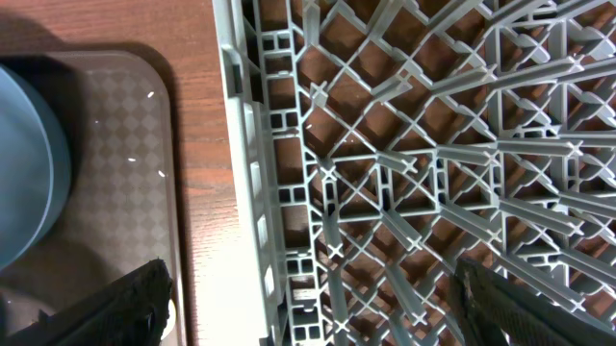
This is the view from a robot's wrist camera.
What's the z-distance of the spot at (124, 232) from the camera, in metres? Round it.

Looks like 0.30 metres.

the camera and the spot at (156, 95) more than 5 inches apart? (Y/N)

Y

